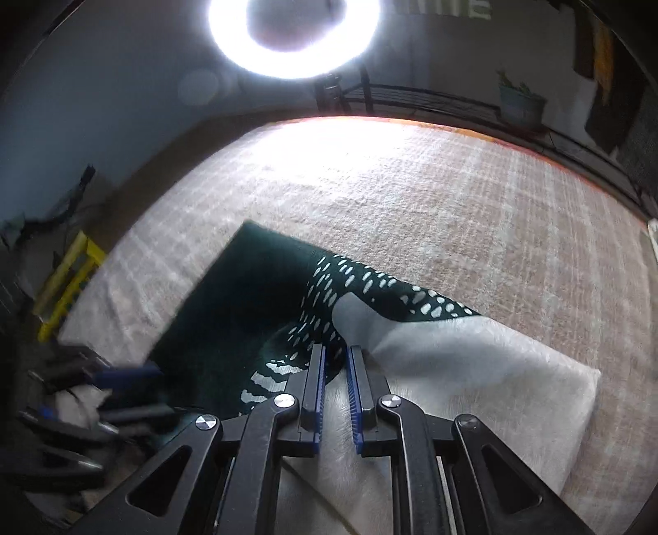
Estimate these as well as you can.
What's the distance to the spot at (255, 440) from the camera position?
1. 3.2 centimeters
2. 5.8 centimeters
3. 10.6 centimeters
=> 2
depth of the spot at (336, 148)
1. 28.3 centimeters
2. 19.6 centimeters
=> 1
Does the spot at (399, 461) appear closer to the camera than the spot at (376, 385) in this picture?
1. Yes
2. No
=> 1
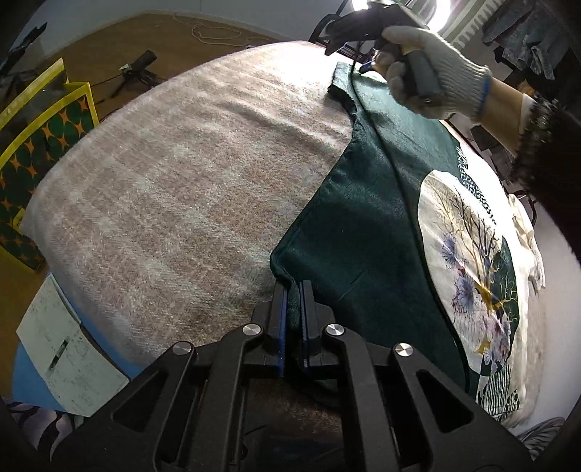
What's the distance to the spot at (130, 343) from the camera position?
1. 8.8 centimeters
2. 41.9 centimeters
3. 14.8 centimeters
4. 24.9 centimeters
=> 1
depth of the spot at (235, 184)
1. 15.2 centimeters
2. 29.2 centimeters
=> 1
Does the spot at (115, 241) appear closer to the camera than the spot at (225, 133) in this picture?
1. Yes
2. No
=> 1
